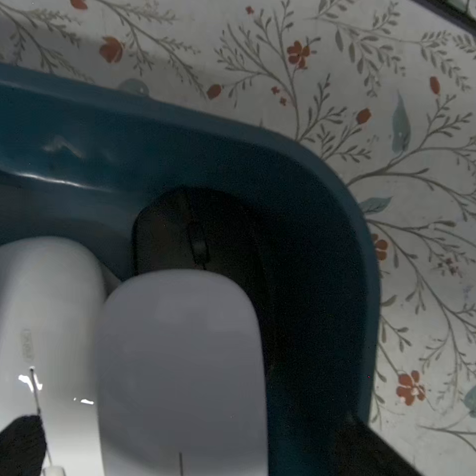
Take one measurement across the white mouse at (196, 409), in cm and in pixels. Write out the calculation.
Actual size: about 5.6 cm
Endpoints: (98, 415), (266, 406)
Apparent size = sqrt((266 - 98)^2 + (415 - 406)^2) = 168 px
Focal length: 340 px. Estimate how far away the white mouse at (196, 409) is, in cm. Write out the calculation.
Distance = focal length * actual size / apparent size = 340 * 5.6 / 168 = 11.3 cm
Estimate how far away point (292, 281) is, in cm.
15.4
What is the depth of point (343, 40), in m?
0.193
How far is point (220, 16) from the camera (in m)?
0.180
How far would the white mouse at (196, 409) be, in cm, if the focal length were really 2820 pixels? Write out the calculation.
Distance = focal length * actual size / apparent size = 2820 * 5.6 / 168 = 94.0 cm
